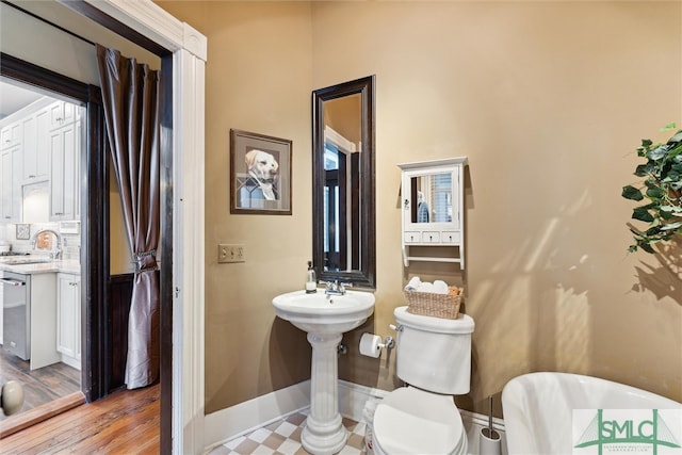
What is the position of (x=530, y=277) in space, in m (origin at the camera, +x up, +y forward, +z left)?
(-0.26, 1.61, -0.98)

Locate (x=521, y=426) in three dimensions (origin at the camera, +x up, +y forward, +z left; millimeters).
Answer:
(-726, 1139, -658)

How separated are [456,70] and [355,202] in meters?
0.98

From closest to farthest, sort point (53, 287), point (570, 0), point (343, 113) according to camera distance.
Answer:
point (570, 0), point (343, 113), point (53, 287)

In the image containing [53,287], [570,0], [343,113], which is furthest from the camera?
[53,287]

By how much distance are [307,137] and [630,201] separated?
185 cm

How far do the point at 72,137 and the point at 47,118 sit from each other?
488 mm

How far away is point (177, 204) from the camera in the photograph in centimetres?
162

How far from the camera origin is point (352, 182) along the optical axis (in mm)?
2133

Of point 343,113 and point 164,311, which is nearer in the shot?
point 164,311

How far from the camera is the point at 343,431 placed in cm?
187

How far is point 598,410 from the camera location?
133cm

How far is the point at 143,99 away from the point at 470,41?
237 centimetres

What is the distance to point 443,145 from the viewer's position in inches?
72.1

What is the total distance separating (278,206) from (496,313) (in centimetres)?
145

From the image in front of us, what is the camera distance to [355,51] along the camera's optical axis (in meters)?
2.13

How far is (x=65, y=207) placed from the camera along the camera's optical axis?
2.74 meters

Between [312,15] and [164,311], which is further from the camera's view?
[312,15]

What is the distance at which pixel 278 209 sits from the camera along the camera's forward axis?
208 centimetres

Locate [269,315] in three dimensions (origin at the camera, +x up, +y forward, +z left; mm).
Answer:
(-575, 2031, 468)

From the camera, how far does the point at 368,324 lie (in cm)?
207

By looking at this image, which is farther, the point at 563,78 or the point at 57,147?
the point at 57,147

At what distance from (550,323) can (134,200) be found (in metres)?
2.85
